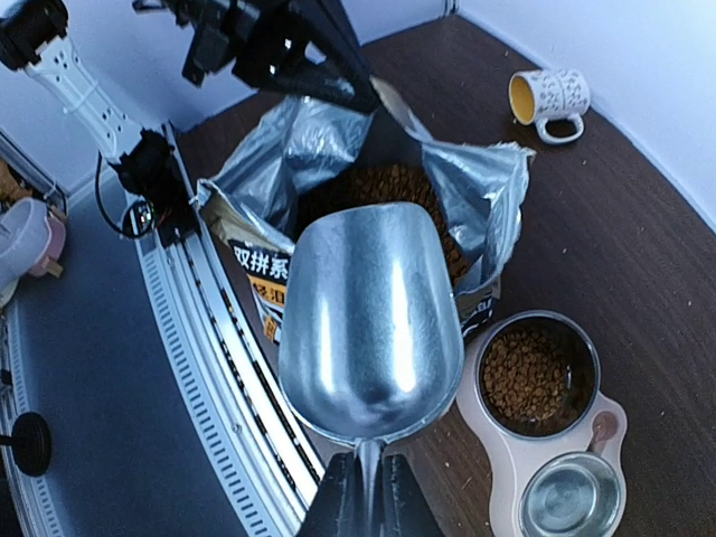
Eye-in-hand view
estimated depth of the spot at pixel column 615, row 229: 479 mm
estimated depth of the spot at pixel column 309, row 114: 223 mm
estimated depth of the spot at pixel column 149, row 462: 406 mm
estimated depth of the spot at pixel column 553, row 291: 453 mm
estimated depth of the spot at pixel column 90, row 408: 443 mm
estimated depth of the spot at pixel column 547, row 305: 446 mm
